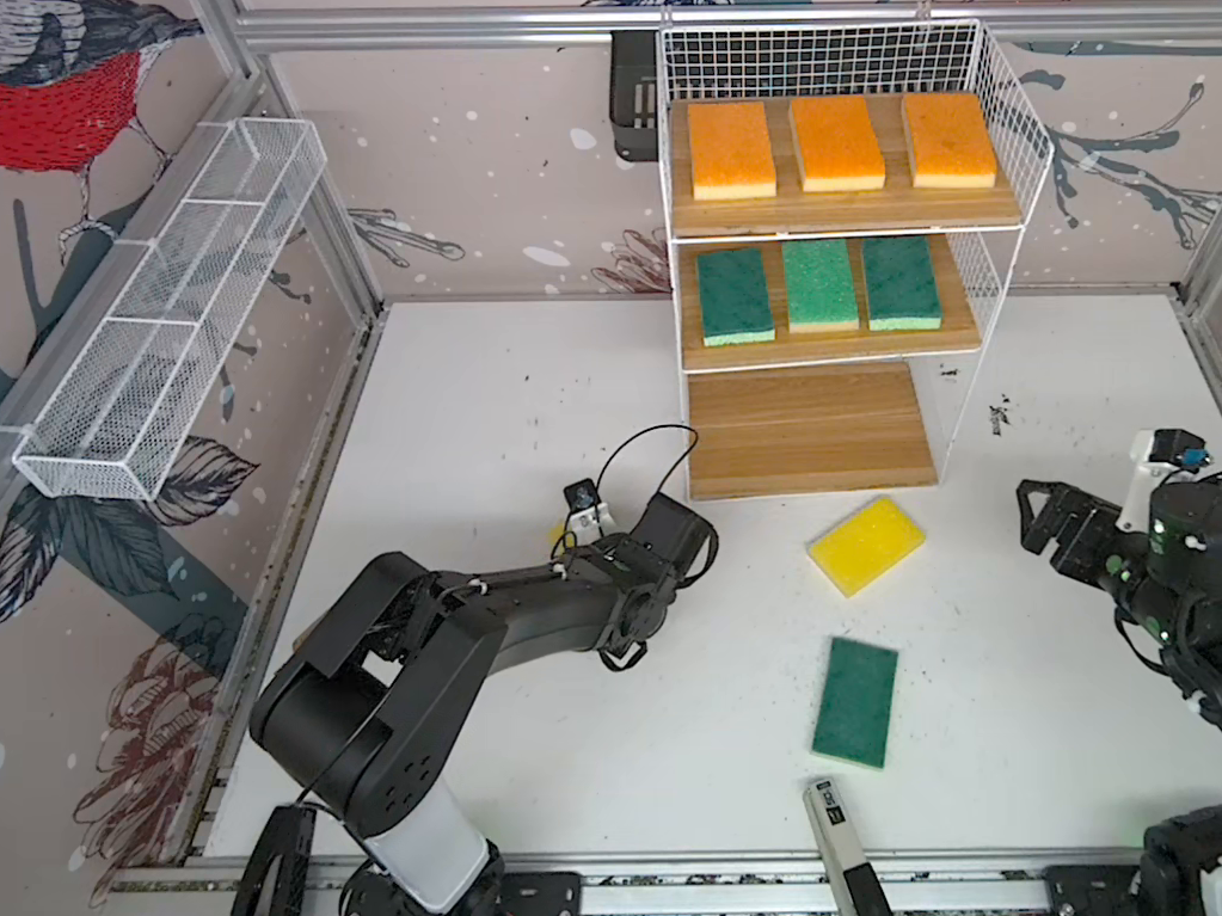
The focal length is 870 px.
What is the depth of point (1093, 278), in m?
1.266
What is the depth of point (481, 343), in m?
1.203
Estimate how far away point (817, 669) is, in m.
0.890
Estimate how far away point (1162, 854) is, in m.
0.672
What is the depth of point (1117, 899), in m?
0.747
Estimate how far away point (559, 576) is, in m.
0.628
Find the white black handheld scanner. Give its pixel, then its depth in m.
(857, 891), 0.715 m
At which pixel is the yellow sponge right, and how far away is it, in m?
(858, 549), 0.965 m
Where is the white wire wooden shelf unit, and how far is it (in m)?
(847, 211), 0.729 m
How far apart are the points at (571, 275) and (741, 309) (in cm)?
47.2
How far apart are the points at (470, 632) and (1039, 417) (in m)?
0.823
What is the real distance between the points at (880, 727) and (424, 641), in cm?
48.9
